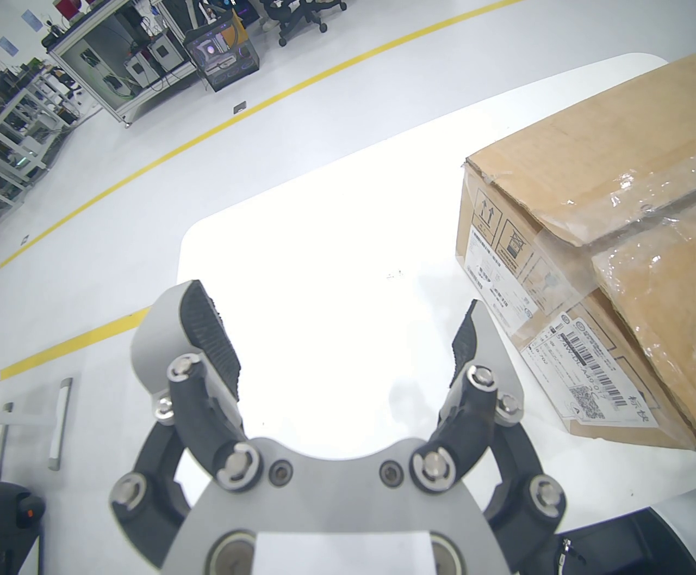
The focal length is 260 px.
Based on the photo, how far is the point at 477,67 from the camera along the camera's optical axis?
1.391 metres

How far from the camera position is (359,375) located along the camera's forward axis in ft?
1.093

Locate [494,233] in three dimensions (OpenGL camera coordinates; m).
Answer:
(0.139, 0.049, -0.227)

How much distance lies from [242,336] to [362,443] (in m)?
0.237

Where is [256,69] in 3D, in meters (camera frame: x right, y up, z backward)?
(-0.705, 1.908, -2.156)

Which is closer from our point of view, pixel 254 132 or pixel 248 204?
pixel 248 204

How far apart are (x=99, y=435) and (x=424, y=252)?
1.662 m

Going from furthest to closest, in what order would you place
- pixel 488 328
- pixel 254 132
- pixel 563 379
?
pixel 254 132 > pixel 563 379 > pixel 488 328

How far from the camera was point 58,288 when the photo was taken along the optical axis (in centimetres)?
175.5

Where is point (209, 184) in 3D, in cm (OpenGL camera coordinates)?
(-84.3, 68.4, -166.9)

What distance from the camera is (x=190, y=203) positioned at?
1649mm

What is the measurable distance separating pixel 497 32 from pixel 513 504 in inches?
93.54

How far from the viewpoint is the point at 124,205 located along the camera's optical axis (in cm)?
191.0

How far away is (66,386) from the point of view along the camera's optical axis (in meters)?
1.313

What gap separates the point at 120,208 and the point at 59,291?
2.431 ft

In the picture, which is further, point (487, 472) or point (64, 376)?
point (64, 376)

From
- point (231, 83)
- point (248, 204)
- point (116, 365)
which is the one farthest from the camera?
point (231, 83)

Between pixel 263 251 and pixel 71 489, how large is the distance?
1630 mm

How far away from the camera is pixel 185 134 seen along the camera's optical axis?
204.9 centimetres

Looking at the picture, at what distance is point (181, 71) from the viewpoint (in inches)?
90.79

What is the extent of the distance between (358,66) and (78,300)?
2.457 meters

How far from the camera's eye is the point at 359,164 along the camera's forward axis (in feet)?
1.586

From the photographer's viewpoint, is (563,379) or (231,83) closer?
(563,379)
